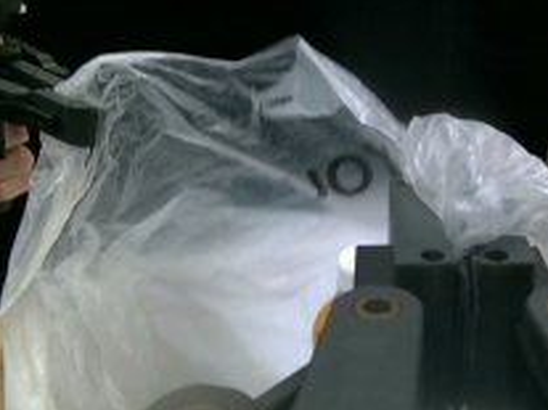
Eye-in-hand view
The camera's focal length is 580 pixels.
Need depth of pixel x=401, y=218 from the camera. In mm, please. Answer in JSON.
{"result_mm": 95}
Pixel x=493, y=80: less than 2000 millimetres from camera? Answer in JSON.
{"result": true}
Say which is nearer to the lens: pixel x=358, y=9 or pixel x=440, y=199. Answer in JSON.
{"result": "pixel x=440, y=199"}
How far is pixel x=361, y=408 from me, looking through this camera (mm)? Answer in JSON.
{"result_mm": 54}
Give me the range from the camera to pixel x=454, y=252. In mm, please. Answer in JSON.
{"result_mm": 85}
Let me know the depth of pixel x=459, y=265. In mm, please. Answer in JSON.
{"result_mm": 82}
